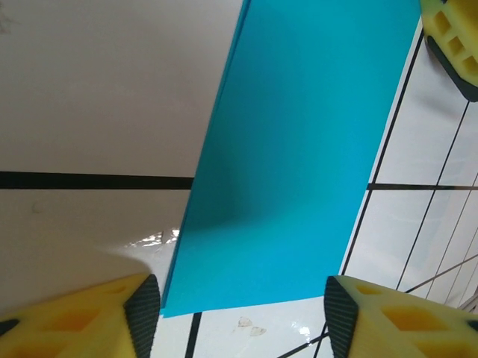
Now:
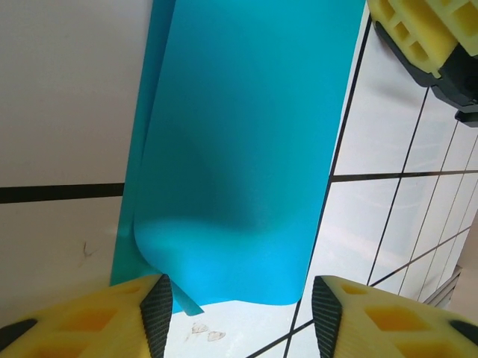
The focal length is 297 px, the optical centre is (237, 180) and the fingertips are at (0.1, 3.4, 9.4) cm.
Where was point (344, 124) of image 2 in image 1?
[389, 135]
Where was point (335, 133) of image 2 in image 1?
[378, 142]
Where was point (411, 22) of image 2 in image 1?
[469, 37]
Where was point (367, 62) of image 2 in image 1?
[415, 75]
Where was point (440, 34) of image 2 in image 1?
out of view
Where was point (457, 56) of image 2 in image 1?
out of view
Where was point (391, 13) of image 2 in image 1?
[447, 27]
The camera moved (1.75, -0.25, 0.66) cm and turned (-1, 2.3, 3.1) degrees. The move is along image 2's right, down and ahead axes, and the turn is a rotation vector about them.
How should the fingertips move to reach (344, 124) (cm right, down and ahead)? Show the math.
Same point in image 1: (389, 135)
Lens distortion: small
Corrected for the turn = (389, 135) rotated by (1, -2.3, -3.1) degrees = (372, 123)
Shift in x = 372 - 344 = 28 px
Pixels from centre = 372 - 237 = 135 px
Depth = (focal length * move right - pixels from centre * move ahead) / shift = (297 * 1.75 - 135 * 0.66) / 28 = (519.75 - 89.1) / 28 = 430.65 / 28 = 15.4 cm
Right of the camera = (x - centre x) * depth / focal length = (344 - 237) * 15.4 / 297 = 5.5 cm
Down from the camera = (y - centre y) * depth / focal length = (124 - 180) * 15.4 / 297 = -2.9 cm
From the fingertips = (right, down, depth) - fingertips = (5.5, -2.9, 15.4) - (0.1, 3.4, 9.4) = (5.4, -6.3, 6.0) cm
Would the fingertips close on that exact spot? no
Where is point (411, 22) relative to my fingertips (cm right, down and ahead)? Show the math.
Same point in image 1: (469, 37)
Lens distortion: small
Corrected for the turn = (469, 37) rotated by (1, -2.3, -3.1) degrees = (444, 23)
Shift in x = 444 - 411 = 33 px
Pixels from centre = 444 - 237 = 207 px
Depth = (focal length * move right - pixels from centre * move ahead) / shift = (297 * 1.75 - 207 * 0.66) / 33 = (519.75 - 136.62) / 33 = 383.13 / 33 = 11.6 cm
Right of the camera: about 6.9 cm
Down from the camera: about -6.3 cm
From the fingertips = (right, down, depth) - fingertips = (6.9, -6.3, 11.6) - (0.1, 3.4, 9.4) = (6.8, -9.7, 2.2) cm
Would the fingertips close on that exact spot? no
